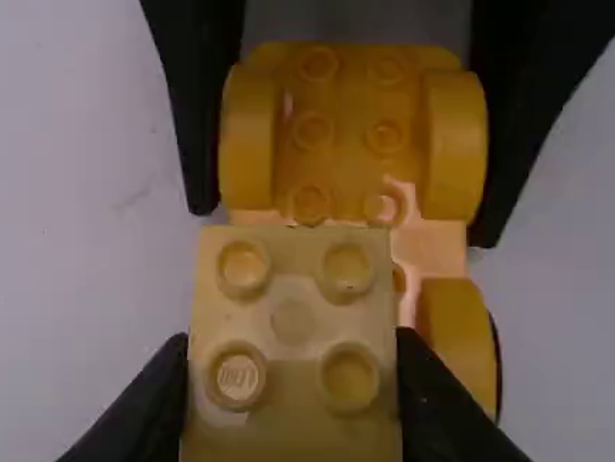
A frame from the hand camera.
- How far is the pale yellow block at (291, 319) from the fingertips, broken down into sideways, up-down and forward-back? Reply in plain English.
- 0.0 inches to the left, 0.5 inches up and 0.1 inches back in the gripper frame.
